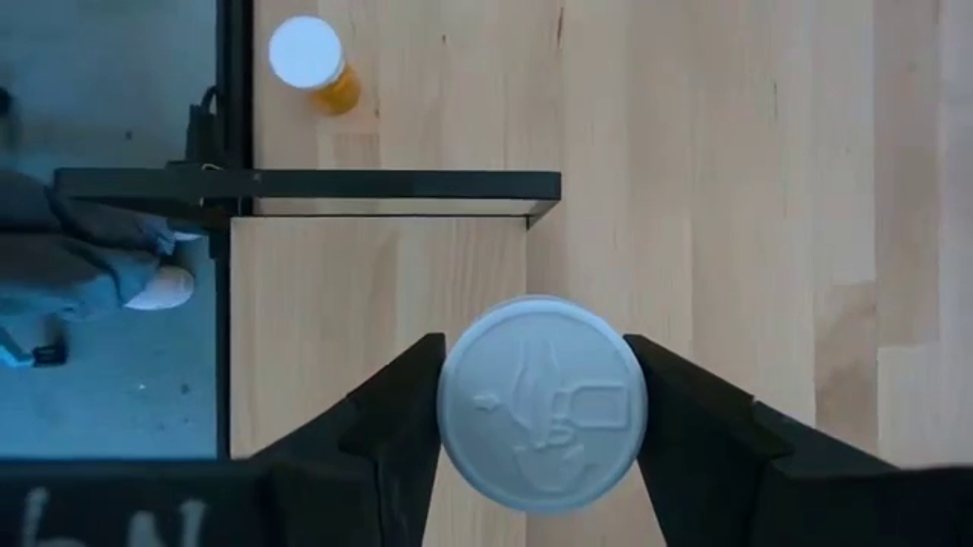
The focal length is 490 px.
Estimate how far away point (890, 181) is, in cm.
37.5
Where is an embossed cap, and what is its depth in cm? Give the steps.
Pixel: (543, 400)
Edges: (541, 297), (541, 512)
Apparent size = 512 − 297 = 215 px
True size ≈ 3.8 cm
Distance from the camera = focal length × true size ÷ apparent size = 490 × 3.8 ÷ 215 = 8.7 cm
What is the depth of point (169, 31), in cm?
118.3
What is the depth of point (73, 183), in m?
0.194
